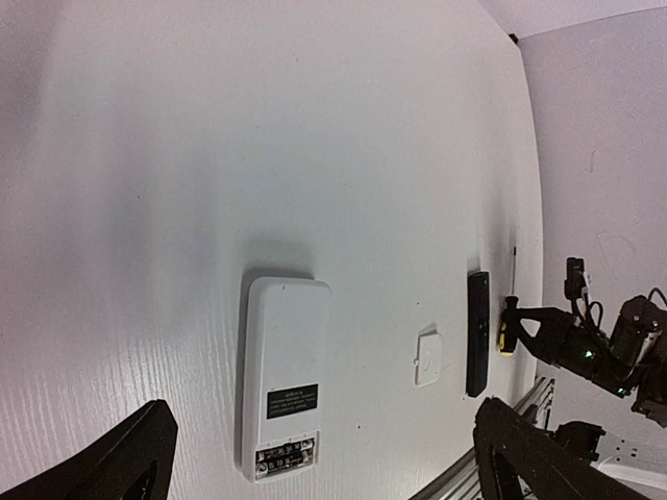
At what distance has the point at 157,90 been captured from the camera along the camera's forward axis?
167mm

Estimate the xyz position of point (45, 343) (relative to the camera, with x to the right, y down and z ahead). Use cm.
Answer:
(-13.2, 4.7, 12.8)

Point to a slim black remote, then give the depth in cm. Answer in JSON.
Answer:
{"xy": [477, 330], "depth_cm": 37.1}

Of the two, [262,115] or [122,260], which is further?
[262,115]

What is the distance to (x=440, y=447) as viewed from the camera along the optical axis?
1.141 ft

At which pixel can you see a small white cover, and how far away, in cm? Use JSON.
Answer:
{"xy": [428, 358], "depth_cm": 31.9}

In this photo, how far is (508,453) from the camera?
0.071 metres

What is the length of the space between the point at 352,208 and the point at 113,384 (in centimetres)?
19.5

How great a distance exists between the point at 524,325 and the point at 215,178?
1.451ft

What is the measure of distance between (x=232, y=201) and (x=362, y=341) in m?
0.143

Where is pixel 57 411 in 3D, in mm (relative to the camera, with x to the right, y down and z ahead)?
(-132, 83, 127)

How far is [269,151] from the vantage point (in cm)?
21.4

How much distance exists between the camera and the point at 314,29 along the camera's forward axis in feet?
0.786

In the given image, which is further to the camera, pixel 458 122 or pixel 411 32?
pixel 458 122

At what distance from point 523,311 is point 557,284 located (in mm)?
269

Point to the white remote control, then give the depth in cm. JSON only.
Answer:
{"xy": [283, 366], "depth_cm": 19.6}

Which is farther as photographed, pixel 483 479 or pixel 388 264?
pixel 388 264

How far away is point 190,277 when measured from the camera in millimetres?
180

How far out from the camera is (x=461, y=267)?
1.199 ft

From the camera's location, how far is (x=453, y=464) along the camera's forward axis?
37.2 cm
